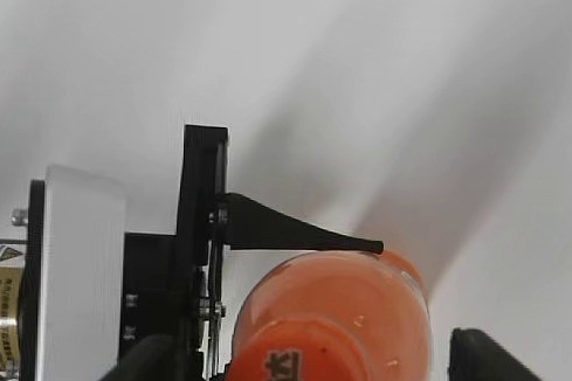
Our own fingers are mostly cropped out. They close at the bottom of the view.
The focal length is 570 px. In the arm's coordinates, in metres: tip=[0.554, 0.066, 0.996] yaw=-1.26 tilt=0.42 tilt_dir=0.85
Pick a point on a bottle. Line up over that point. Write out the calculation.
Bottle: at (329, 368)
Where the gripper would land: (314, 376)
Gap right in the image ~ 0.003 m
Gap up in the image ~ 0.003 m
Image right, in the arm's axes = (cos(yaw), sin(yaw)) = (cos(-1.26), sin(-1.26)) = (0.306, -0.952)
Image up, in the arm's axes = (-sin(yaw), cos(yaw)) = (0.952, 0.306)
Move = gap right * image right + gap up * image up = 0.003 * (0.306, -0.952) + 0.003 * (0.952, 0.306) = (0.004, -0.002) m
Goal = tip + move = (0.554, 0.066) + (0.004, -0.002) = (0.558, 0.064) m
Distance to move = sqrt(0.004**2 + (-0.002)**2) = 0.004 m
Lined up to begin with (within 0.02 m)? 0.004 < 0.02, so yes
